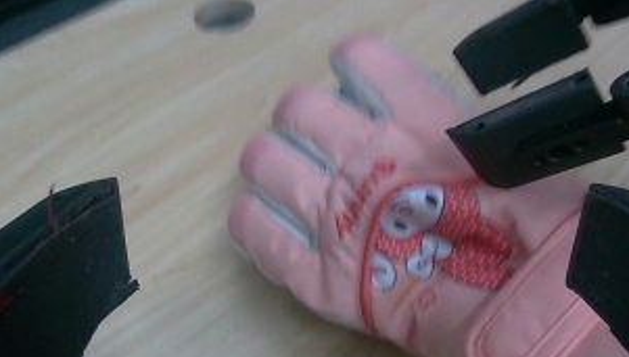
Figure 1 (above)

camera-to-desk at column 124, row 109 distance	30 cm
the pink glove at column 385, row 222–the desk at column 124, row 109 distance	22 cm
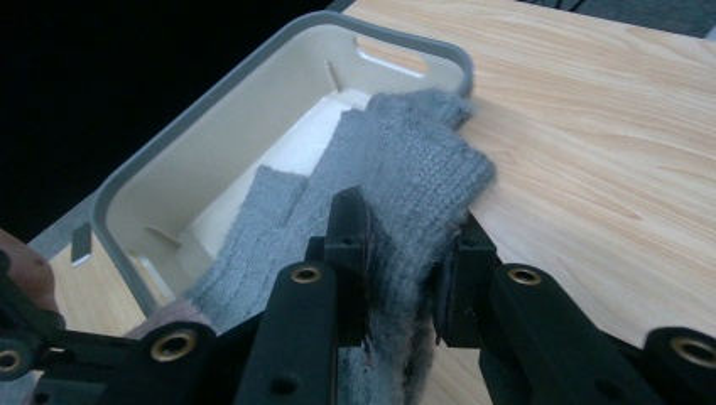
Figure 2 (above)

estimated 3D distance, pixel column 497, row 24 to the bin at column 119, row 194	40 cm
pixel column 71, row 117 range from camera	106 cm
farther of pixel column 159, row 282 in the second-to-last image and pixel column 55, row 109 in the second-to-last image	pixel column 55, row 109 in the second-to-last image
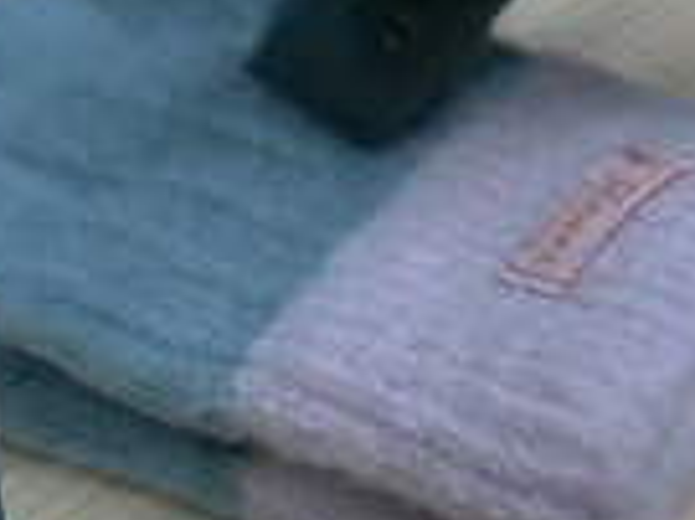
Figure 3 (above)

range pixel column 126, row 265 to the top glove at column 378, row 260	4 cm
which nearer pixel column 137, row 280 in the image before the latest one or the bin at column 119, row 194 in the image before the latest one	pixel column 137, row 280 in the image before the latest one
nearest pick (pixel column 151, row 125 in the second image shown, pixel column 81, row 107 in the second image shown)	pixel column 81, row 107 in the second image shown
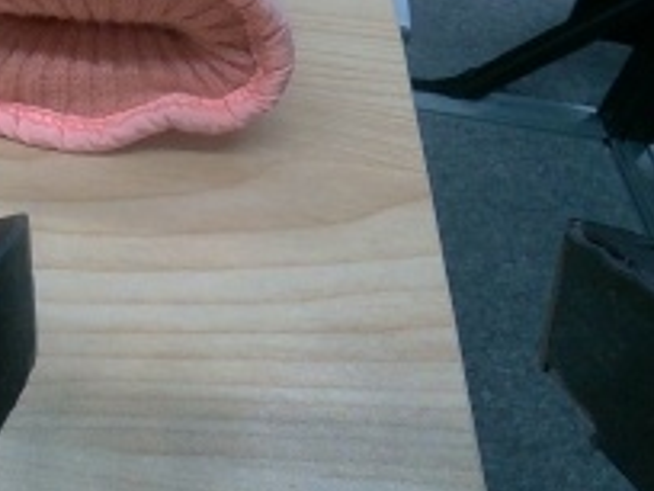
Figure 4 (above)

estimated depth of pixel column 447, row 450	14 cm
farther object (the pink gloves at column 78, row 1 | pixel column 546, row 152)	pixel column 546, row 152
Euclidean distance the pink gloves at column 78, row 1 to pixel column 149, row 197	5 cm
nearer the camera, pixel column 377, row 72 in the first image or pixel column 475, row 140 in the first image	pixel column 475, row 140 in the first image
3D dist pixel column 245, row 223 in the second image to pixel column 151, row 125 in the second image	127 cm
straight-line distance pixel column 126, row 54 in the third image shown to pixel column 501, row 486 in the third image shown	10 cm
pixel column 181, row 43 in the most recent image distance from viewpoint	16 cm
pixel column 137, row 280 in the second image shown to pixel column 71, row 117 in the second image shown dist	110 cm
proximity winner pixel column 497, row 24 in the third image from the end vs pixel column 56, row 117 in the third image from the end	pixel column 497, row 24 in the third image from the end
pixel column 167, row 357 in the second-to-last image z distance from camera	15 cm
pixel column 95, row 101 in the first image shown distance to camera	31 cm
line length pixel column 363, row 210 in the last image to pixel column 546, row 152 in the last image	117 cm
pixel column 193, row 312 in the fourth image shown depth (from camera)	14 cm
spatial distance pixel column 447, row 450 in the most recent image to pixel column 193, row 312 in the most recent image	6 cm
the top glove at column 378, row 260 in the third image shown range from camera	15 cm
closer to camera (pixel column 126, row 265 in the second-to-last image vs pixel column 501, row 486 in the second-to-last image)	pixel column 501, row 486 in the second-to-last image
